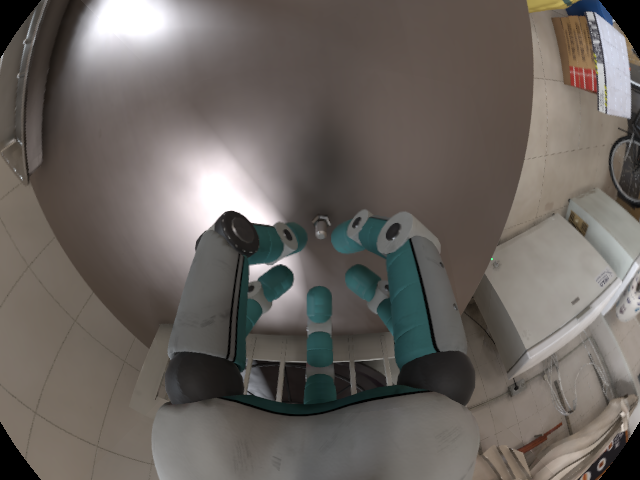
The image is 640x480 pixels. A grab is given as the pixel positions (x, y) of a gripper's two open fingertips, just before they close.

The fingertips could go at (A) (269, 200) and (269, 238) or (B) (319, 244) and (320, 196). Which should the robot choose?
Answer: B

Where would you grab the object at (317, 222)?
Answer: [[302, 222], [338, 221]]

